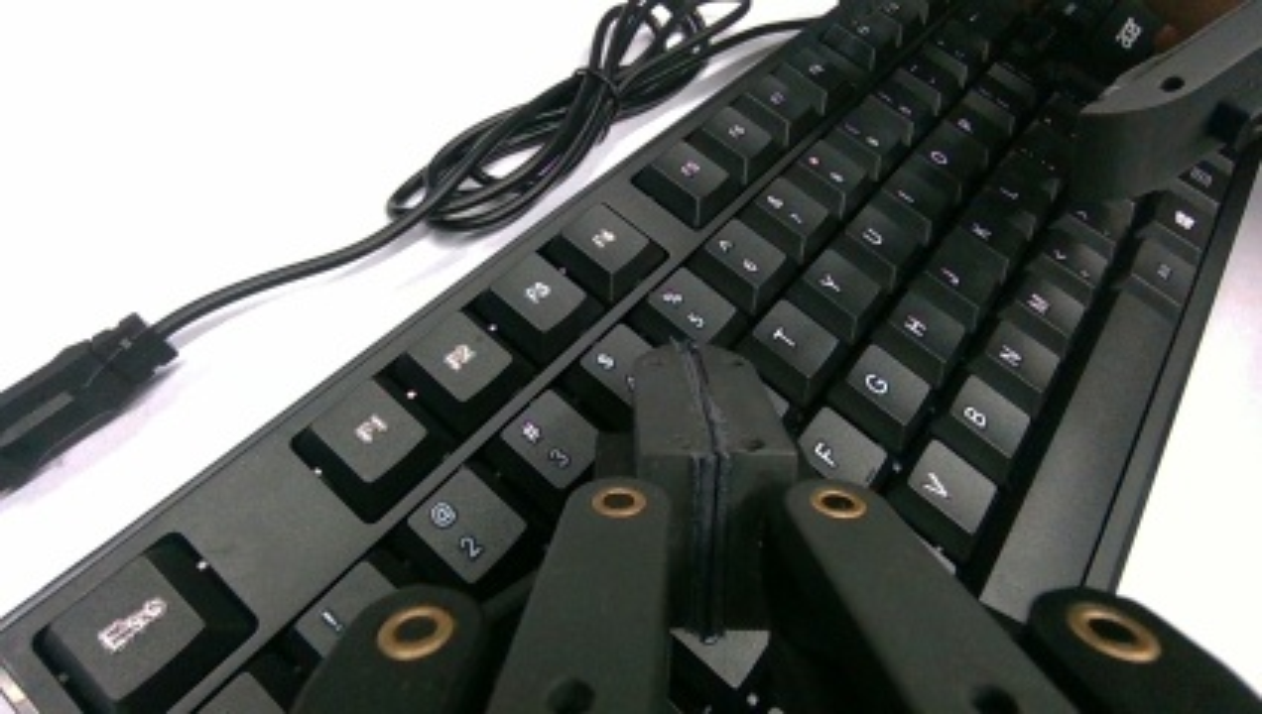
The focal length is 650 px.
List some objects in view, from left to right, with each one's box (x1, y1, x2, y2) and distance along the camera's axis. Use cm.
- black keyboard: [0, 0, 1256, 711], 14.7 cm
- black USB connector: [0, 315, 176, 494], 11.0 cm
- black coiled cable: [152, 0, 807, 339], 18.8 cm

